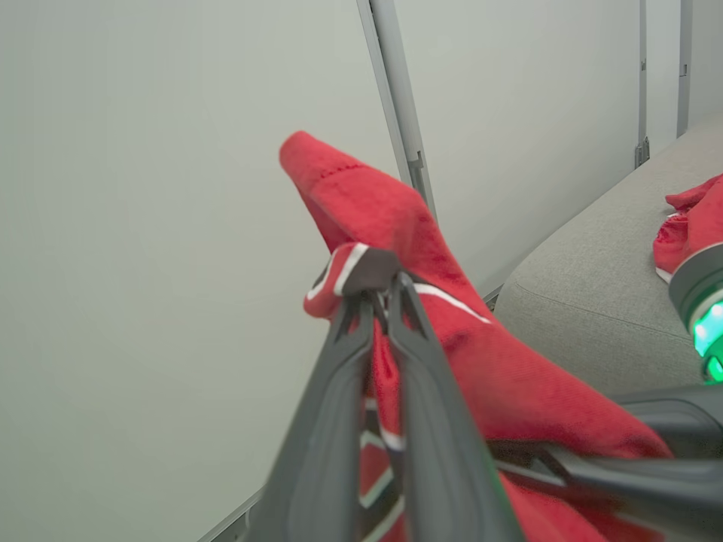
> Depth of pixel (242, 31) from the viewer?
Roughly 491 mm.
> So how far away from us is pixel (617, 129) in this picture?
It's 1155 mm away.
> What's the distance to pixel (135, 352) from the camera position?
I'd estimate 510 mm.
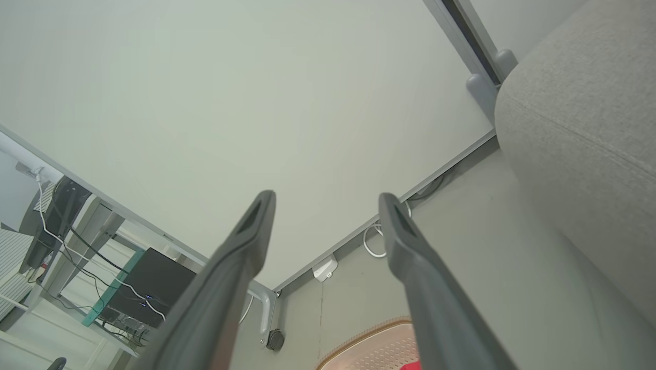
> Depth of pixel (288, 9) from the viewer?
Roughly 540 mm.
> So how far away from us is pixel (142, 167) in this picture?
It's 723 mm away.
> What's the distance to pixel (367, 33) from the camera position?
I'd estimate 566 mm.
